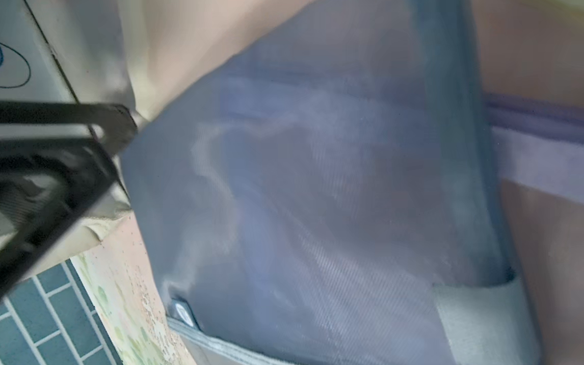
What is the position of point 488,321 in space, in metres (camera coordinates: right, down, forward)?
(0.049, 0.033, 0.078)

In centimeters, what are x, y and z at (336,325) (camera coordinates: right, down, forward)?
(1.6, 4.5, 11.4)

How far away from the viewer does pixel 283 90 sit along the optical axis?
0.100 metres

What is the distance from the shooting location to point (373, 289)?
0.101 meters

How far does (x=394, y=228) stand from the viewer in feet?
0.296

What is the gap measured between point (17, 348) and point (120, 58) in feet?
1.982

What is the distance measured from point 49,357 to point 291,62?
2.368ft

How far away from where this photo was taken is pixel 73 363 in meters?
0.645

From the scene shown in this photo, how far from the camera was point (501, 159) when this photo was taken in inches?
2.74

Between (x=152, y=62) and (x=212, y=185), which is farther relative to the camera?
(x=152, y=62)

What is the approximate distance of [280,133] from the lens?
10.5cm

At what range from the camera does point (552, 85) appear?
0.061m

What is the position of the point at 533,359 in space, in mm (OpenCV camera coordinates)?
(59, 40, 74)

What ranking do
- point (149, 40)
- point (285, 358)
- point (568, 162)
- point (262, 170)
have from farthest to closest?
point (149, 40) > point (285, 358) > point (262, 170) > point (568, 162)

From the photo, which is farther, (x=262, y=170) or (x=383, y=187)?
(x=262, y=170)

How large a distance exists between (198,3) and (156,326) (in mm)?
326

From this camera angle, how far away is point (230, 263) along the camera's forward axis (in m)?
0.145

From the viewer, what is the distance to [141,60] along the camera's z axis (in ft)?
0.577

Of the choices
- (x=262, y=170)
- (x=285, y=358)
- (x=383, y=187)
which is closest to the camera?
(x=383, y=187)

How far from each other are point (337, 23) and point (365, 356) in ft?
0.311

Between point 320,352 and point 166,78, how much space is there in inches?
4.86

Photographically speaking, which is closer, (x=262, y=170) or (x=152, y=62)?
(x=262, y=170)
